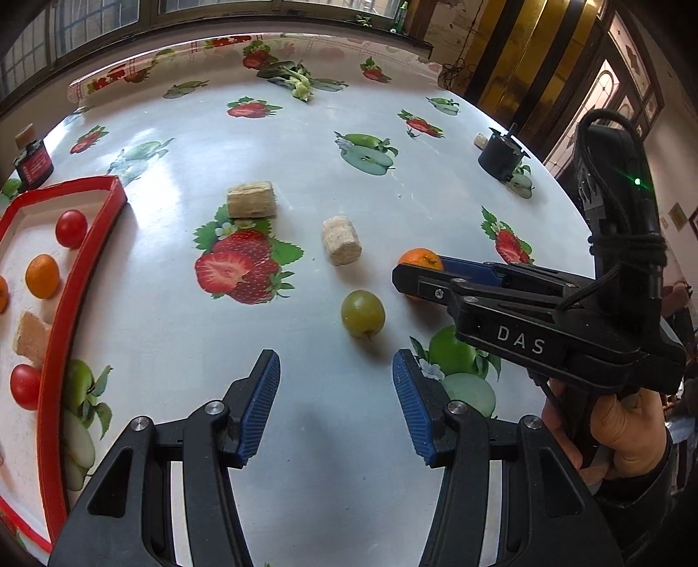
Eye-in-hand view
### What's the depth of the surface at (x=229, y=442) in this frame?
2.6 inches

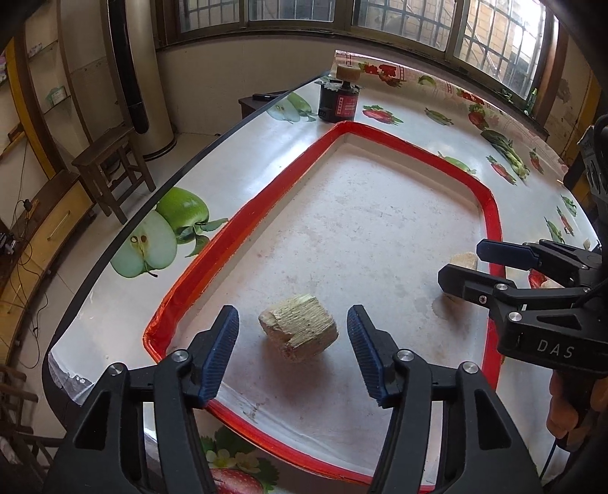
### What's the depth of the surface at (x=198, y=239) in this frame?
6.8 inches

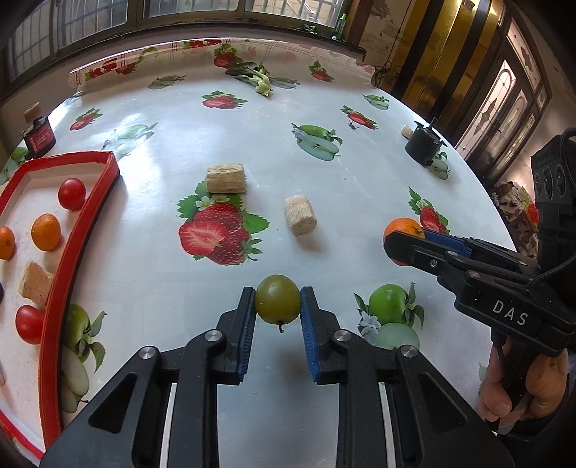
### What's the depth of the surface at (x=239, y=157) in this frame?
9.2 inches

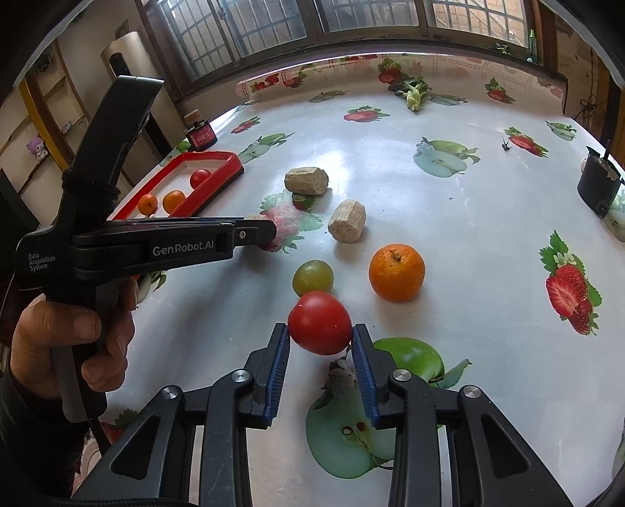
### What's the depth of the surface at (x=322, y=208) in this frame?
8.4 inches

